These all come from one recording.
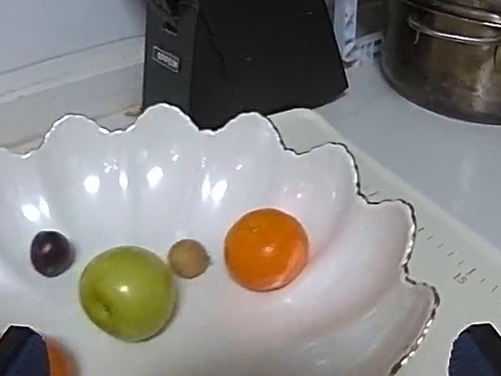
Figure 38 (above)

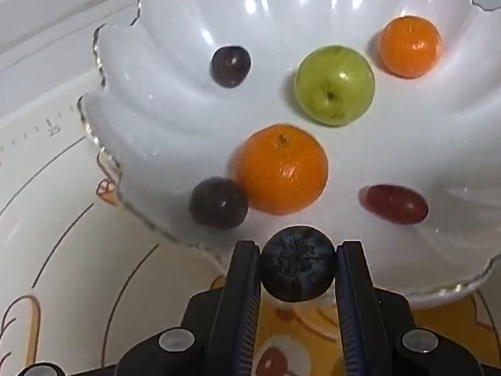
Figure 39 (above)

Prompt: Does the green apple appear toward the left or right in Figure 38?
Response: Left.

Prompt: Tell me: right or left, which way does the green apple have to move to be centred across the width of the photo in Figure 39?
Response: Left.

